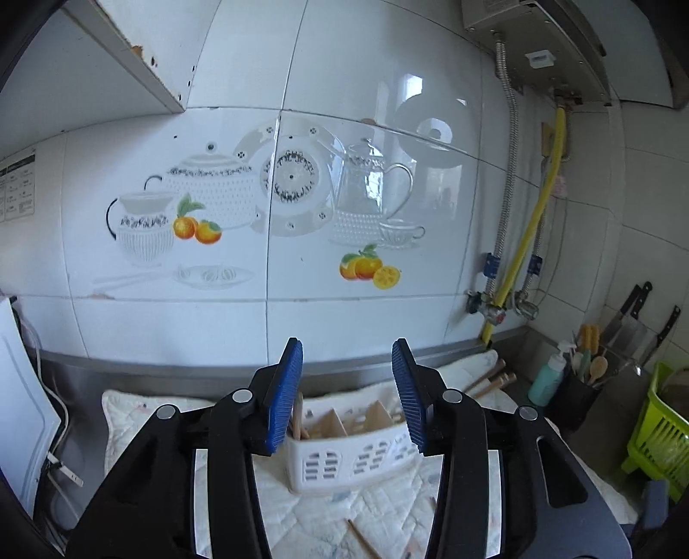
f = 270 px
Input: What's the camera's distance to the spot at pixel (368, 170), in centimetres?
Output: 33.7 centimetres
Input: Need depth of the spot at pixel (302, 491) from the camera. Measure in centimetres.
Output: 26.2 centimetres
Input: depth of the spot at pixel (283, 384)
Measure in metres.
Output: 0.086 metres
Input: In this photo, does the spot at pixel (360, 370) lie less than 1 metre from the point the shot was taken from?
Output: Yes
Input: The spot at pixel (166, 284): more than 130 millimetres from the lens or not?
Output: Yes
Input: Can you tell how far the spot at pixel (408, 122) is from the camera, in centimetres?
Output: 33.0 centimetres
